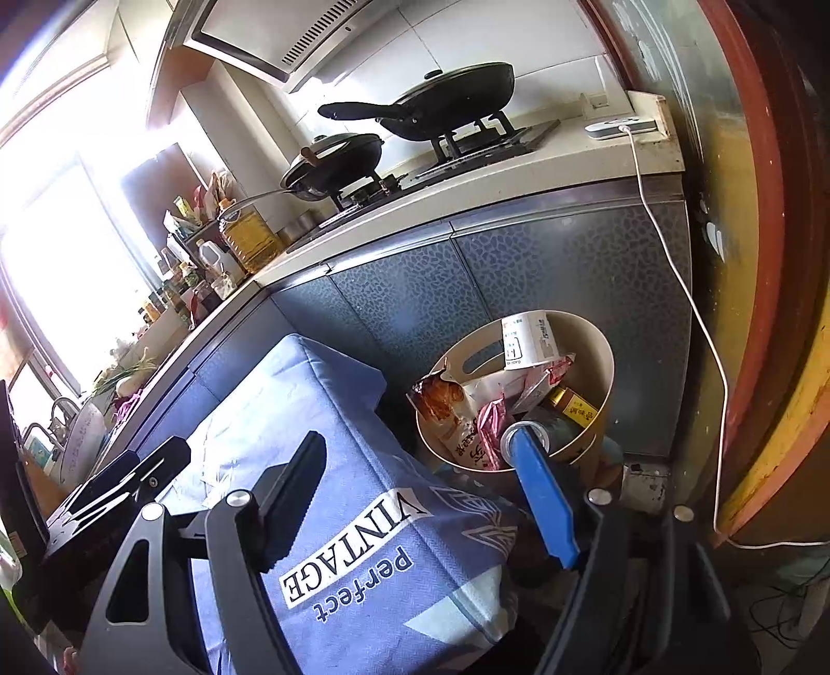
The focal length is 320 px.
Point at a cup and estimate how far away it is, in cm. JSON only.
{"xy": [525, 334], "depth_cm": 32.4}
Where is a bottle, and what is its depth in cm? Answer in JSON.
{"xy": [249, 238], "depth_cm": 107.9}
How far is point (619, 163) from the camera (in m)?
0.259
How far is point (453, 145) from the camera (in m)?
0.527
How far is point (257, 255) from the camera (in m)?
1.122
